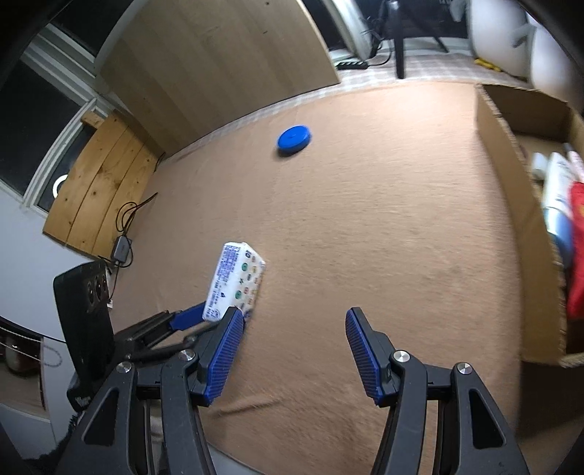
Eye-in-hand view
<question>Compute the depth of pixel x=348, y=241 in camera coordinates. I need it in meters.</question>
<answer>0.205 m.</answer>
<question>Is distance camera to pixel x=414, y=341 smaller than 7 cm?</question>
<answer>No.</answer>
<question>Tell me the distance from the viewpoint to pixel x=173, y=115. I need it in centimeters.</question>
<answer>45.5 cm.</answer>
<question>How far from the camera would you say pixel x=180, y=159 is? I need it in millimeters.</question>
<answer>525 mm.</answer>
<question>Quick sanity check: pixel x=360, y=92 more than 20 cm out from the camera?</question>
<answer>Yes.</answer>
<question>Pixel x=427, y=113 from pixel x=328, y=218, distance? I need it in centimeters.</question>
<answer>20.0 cm.</answer>
